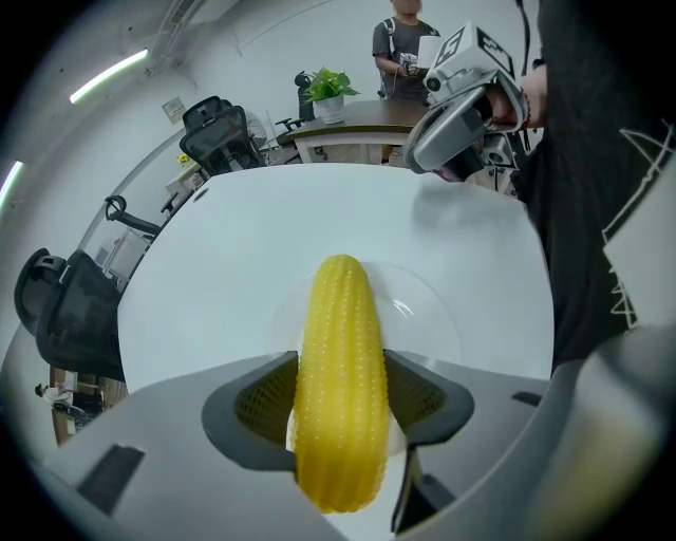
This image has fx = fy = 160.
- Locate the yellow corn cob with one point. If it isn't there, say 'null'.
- (338, 308)
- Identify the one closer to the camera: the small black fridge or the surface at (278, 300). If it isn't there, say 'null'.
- null
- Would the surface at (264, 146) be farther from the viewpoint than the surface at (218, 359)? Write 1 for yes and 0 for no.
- 1
